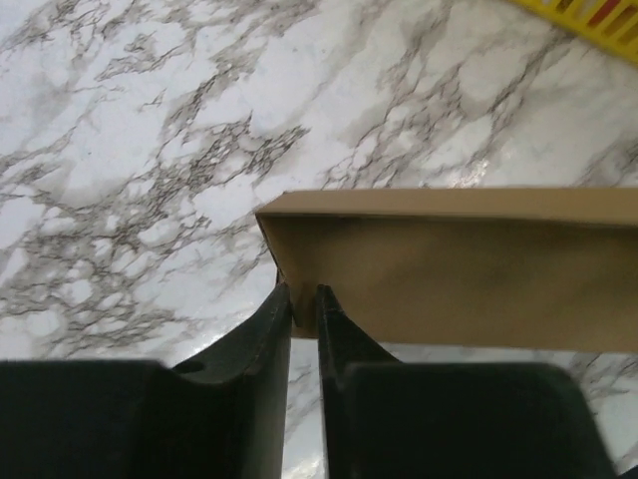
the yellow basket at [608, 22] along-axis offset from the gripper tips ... 26 cm
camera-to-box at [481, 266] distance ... 17 cm
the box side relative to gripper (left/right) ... right
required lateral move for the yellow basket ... right
